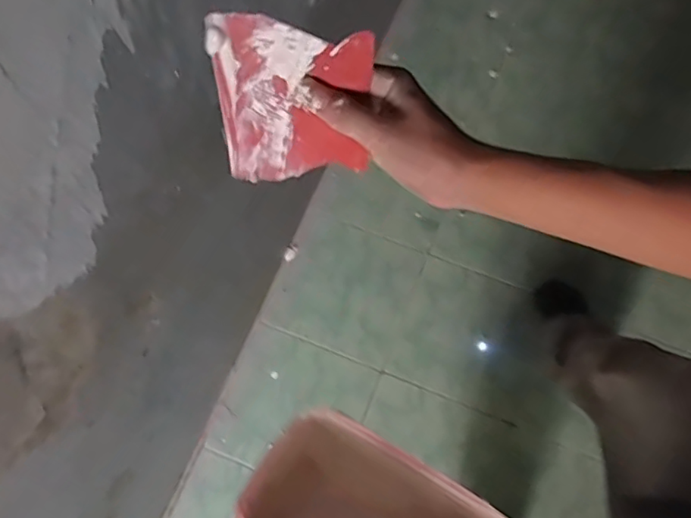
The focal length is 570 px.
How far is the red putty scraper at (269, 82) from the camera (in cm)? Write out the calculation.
Opposite edges: (267, 16), (268, 182)
Real size ~ 11.9 cm
Size in pixels = sqrt((268 - 267)**2 + (182 - 16)**2) = 166 px
Depth = focal length * real size / size in pixels = 570 * 11.9 / 166 = 40.9 cm
